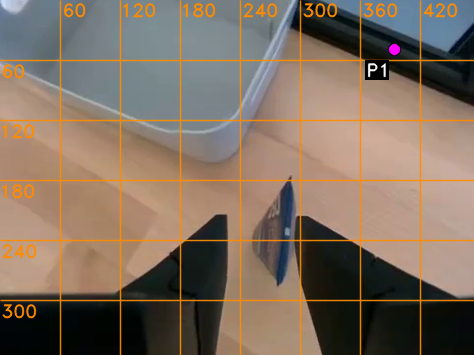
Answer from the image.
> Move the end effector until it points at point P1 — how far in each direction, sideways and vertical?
Right 11 cm / up 6 cm.
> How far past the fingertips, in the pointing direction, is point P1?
17 cm.
